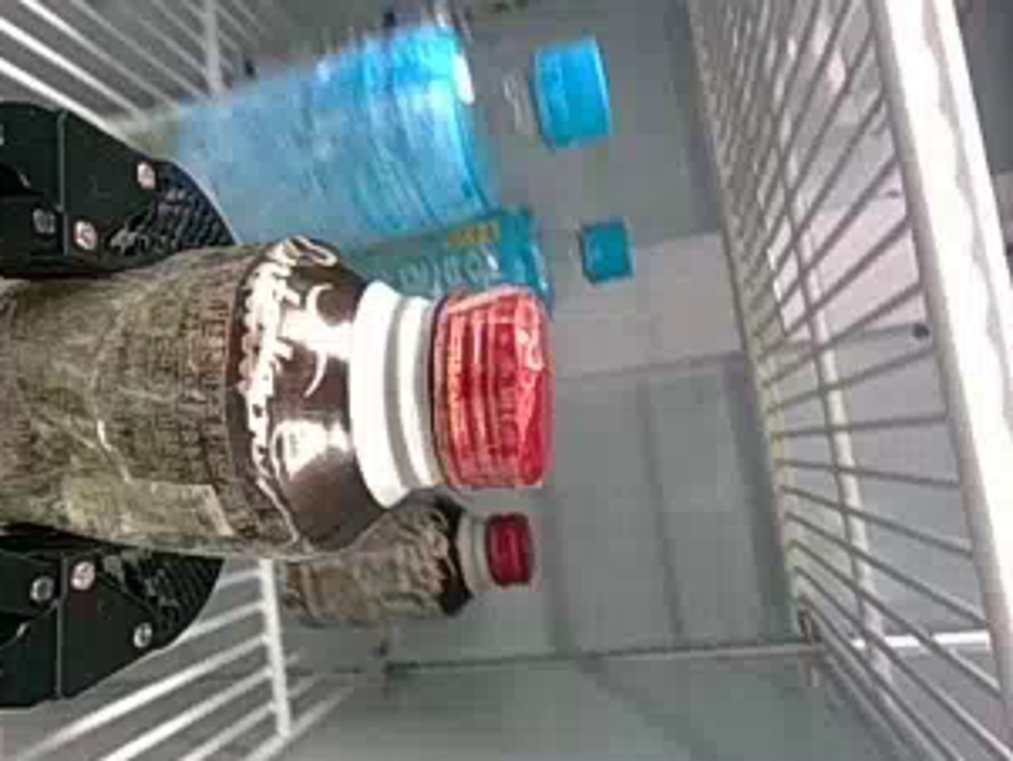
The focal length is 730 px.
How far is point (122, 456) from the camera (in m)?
0.119
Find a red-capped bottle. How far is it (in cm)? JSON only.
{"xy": [200, 405], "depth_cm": 11.2}
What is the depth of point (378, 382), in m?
0.117
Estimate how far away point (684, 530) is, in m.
0.501
